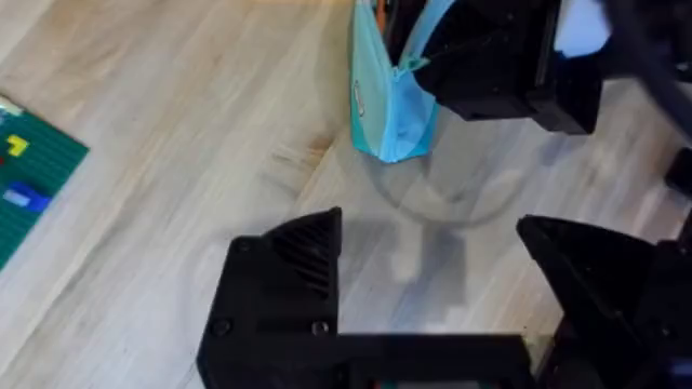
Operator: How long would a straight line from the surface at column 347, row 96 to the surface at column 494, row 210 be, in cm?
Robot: About 19.0 centimeters.
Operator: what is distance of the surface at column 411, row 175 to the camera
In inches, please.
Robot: About 15.8 inches.
